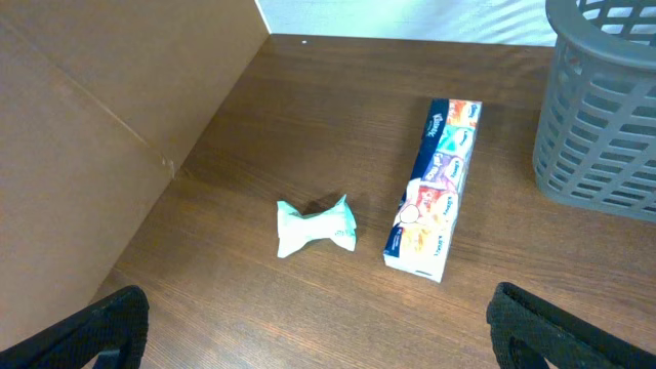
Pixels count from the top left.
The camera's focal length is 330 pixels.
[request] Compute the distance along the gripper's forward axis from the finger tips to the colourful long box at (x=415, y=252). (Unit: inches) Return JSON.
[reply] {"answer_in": 10.1}
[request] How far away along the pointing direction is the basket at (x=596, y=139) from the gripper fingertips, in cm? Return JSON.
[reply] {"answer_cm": 21.7}
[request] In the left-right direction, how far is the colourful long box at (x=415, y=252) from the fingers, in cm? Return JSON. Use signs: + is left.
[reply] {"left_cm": -10.5}
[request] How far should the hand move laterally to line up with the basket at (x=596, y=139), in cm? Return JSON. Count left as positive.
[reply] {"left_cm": -24.3}
